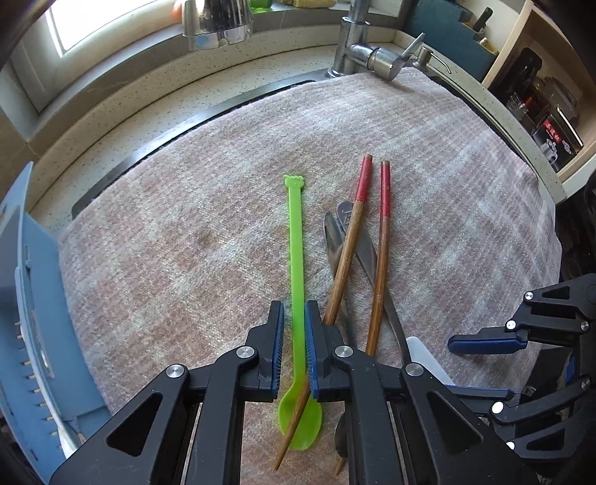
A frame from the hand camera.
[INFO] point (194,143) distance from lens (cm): 16.1
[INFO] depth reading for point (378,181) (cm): 15.8
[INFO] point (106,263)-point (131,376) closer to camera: point (131,376)
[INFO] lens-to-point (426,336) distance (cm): 12.3
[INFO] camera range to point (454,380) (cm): 11.2
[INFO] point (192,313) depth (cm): 12.0
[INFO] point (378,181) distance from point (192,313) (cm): 15.4
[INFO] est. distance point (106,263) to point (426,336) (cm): 22.6
